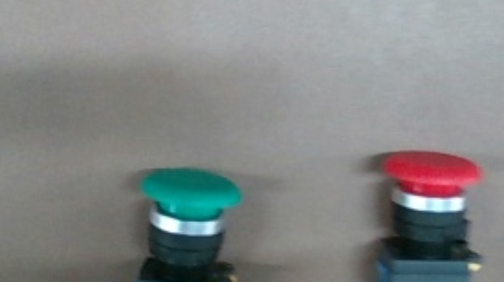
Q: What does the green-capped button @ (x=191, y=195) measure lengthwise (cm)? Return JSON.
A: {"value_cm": 3.5}
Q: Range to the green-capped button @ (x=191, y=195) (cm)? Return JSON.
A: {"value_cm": 26.0}
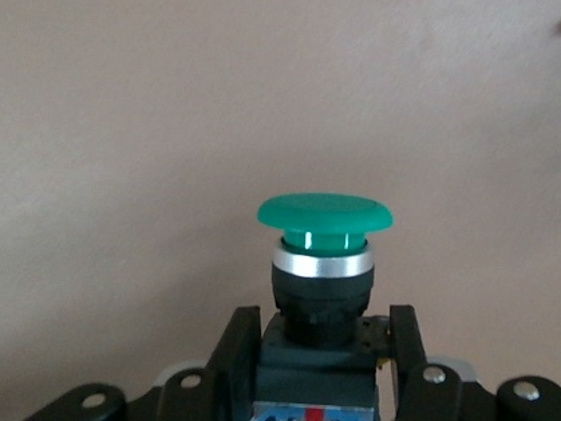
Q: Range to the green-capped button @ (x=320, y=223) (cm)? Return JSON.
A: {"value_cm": 13.4}
